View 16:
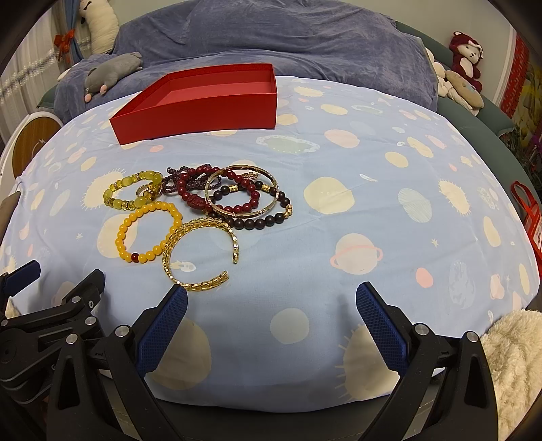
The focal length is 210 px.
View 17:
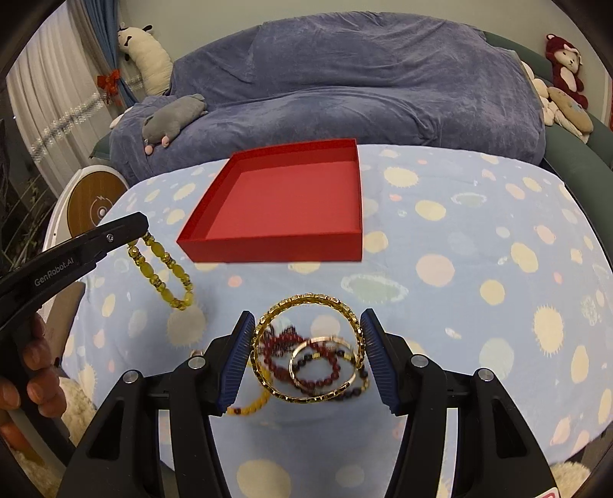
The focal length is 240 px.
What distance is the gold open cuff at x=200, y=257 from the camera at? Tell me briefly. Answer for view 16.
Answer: I'd estimate 14.7 centimeters.
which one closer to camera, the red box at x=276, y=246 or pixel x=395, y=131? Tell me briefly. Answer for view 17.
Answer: Pretty sure it's the red box at x=276, y=246.
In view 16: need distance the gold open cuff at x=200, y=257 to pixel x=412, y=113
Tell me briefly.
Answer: ~53.5 centimeters
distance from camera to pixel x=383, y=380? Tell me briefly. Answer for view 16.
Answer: It's about 9.6 centimeters away.
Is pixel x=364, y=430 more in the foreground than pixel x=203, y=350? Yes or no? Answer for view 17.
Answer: yes
